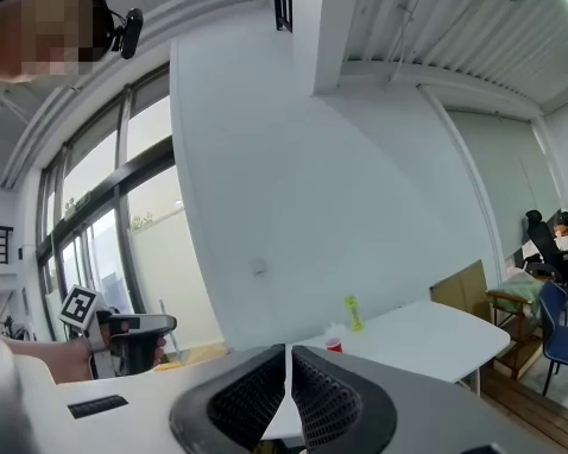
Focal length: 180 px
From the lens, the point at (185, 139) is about 126 cm away.
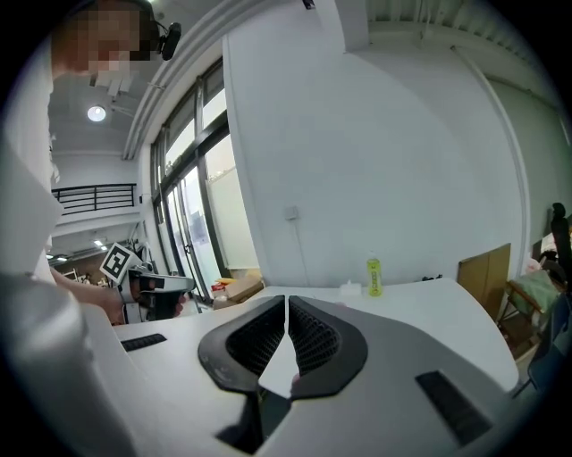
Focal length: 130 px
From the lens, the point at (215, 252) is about 163 cm away.
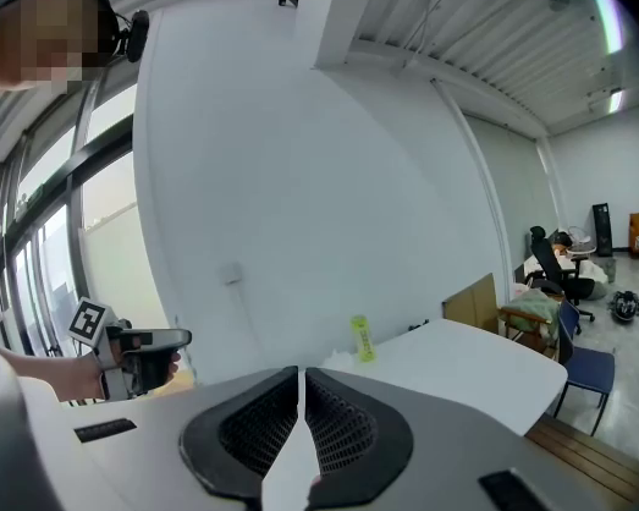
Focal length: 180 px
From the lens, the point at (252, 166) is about 80 cm away.
